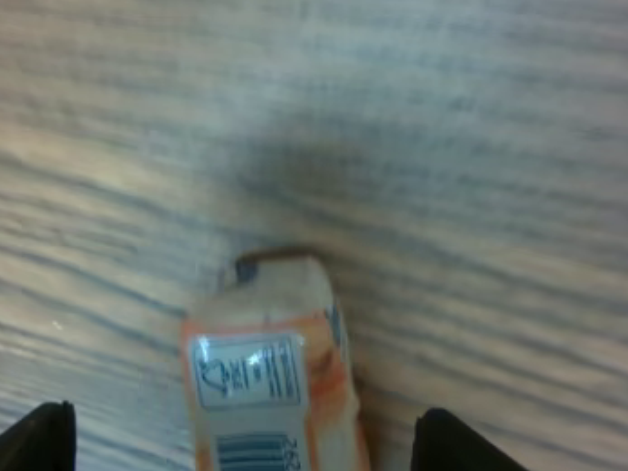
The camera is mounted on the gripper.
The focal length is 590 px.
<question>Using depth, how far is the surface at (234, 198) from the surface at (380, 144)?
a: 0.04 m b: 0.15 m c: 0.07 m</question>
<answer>a</answer>
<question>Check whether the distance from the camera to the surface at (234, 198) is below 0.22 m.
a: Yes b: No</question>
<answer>a</answer>
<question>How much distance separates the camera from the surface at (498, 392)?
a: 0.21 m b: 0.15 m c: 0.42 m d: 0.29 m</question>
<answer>b</answer>
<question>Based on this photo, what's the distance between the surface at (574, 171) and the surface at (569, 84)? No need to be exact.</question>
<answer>0.02 m.</answer>
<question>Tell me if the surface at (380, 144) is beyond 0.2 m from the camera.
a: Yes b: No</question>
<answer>b</answer>
